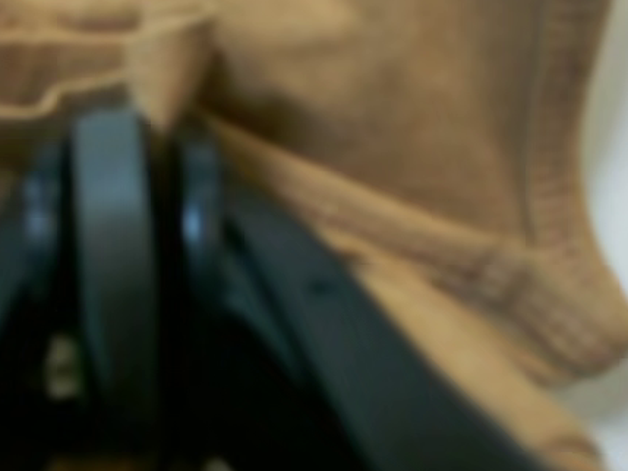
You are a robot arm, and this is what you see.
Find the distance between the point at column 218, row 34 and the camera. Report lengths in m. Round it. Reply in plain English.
Judging by eye, the point at column 218, row 34 is 0.11 m from the camera.
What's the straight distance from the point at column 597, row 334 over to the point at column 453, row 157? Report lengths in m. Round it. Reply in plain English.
The direct distance between the point at column 597, row 334 and the point at column 453, row 157 works out to 0.03 m.
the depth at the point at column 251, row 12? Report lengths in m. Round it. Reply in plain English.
The point at column 251, row 12 lies at roughly 0.11 m from the camera.
